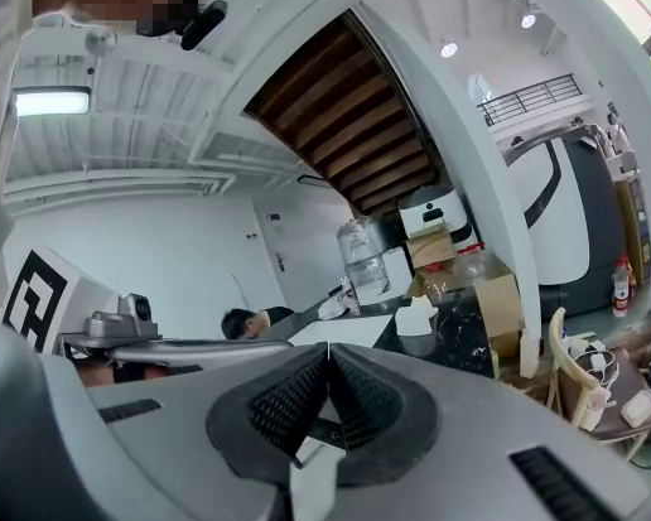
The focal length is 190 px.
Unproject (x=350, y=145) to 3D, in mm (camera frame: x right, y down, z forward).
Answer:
(282, -1322, 1972)

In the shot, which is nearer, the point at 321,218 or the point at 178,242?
the point at 178,242

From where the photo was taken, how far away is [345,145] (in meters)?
1.930

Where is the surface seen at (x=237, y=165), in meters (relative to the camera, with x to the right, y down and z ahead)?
(-1.151, -1.225, 2.198)

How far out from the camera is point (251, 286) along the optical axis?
2.641 m

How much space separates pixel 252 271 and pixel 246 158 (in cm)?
157.4

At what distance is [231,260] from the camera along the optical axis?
99.06 inches

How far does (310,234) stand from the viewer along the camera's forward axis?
3859 mm

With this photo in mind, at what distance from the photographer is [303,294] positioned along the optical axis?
3.325 metres

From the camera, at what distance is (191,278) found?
6.769ft

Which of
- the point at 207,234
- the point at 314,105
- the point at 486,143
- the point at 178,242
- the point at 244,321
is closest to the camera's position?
the point at 486,143

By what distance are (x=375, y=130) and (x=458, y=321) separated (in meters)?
2.092

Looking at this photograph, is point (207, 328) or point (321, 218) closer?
point (207, 328)

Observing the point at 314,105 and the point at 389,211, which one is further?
the point at 389,211

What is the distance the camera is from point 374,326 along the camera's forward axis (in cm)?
66.1

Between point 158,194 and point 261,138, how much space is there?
1523 mm

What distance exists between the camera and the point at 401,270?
136.7 cm

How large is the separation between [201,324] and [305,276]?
1.908 m

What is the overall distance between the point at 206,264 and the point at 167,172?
3.960 feet

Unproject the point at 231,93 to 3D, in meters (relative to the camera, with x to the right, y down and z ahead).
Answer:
(-0.801, -1.390, 1.186)

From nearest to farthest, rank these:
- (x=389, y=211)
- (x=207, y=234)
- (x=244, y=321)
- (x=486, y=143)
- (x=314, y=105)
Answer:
1. (x=486, y=143)
2. (x=244, y=321)
3. (x=314, y=105)
4. (x=207, y=234)
5. (x=389, y=211)

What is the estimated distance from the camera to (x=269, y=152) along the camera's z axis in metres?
2.577

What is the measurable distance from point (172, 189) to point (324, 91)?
2.125m
